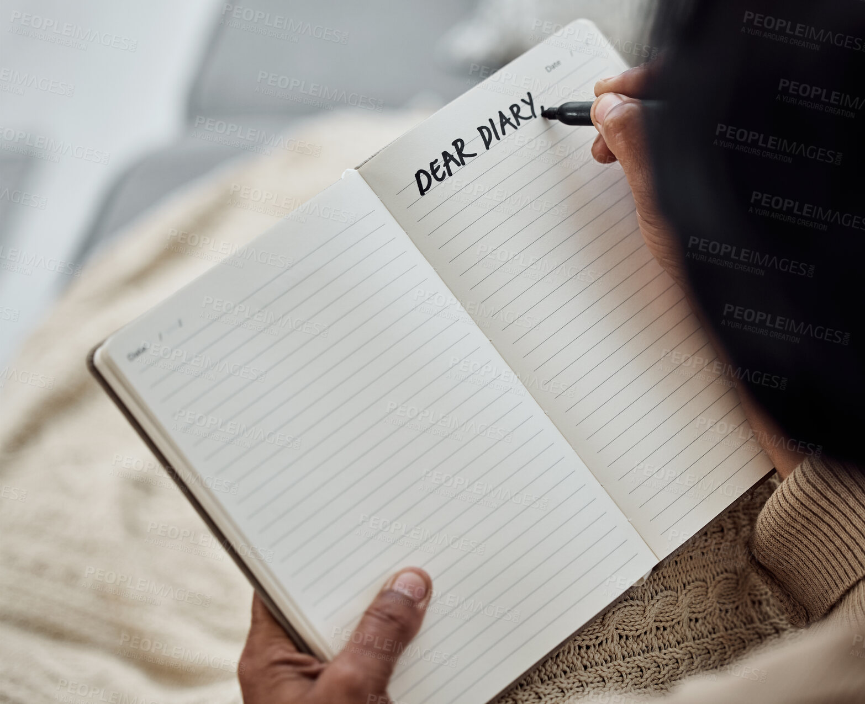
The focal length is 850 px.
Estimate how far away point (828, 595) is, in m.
0.337
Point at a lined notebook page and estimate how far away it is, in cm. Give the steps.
Pixel: (576, 289)
Endpoints: (464, 95), (706, 518)
Span in pixels = sqrt((706 - 464)^2 + (518 - 95)^2) = 487 px
Real span ≈ 20.2 cm
Depth = focal length * real span / span in pixels = 850 * 20.2 / 487 = 35.3 cm
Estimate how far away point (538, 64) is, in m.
0.363
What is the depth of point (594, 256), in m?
0.358
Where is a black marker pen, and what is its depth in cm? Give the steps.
Pixel: (583, 111)
Endpoints: (541, 116), (659, 105)
Span in pixels = sqrt((659 - 541)^2 + (116 - 105)^2) = 119 px
Real span ≈ 5.0 cm
Depth = focal length * real span / span in pixels = 850 * 5.0 / 119 = 35.7 cm
